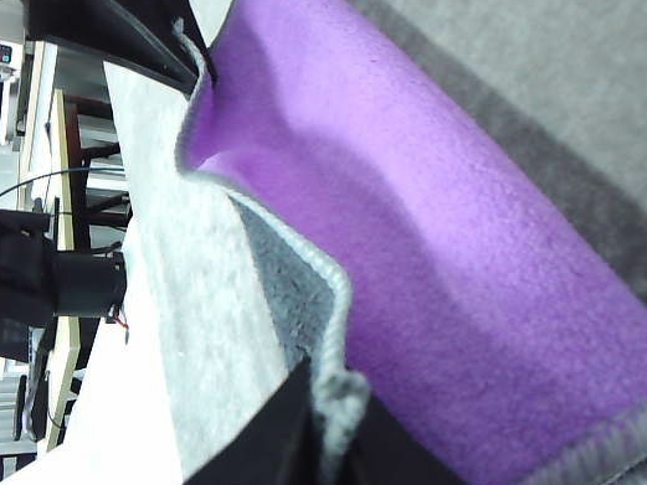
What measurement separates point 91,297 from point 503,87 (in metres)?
0.478

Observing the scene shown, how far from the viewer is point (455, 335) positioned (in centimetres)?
13.1

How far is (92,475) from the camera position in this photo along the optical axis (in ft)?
1.974

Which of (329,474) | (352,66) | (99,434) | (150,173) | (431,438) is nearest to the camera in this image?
(329,474)

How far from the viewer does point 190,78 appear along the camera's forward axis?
245 millimetres

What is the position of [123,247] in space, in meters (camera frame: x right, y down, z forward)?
(-0.204, 0.005, 0.573)

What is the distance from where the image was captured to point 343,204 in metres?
0.173

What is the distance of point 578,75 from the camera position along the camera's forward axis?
0.136 meters

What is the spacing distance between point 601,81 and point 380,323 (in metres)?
0.078

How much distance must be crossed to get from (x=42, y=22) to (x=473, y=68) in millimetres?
181

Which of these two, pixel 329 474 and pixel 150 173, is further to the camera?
pixel 150 173

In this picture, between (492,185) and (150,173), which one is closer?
(492,185)

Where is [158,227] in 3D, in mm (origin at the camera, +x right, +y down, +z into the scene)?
(-135, -12, 458)

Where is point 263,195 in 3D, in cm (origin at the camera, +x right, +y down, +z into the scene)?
(-2.1, -1.6, 19.5)

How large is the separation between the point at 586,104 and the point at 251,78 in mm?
139

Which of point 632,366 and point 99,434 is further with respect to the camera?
point 99,434

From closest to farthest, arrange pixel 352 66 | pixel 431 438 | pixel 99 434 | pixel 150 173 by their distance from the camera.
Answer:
pixel 431 438
pixel 352 66
pixel 150 173
pixel 99 434

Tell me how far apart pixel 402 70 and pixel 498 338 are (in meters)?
0.091

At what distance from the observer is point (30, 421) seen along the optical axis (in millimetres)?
1078

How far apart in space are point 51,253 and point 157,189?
0.146 m

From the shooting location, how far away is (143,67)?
250mm

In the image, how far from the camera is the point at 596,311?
0.380ft

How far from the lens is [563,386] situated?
11.2 centimetres
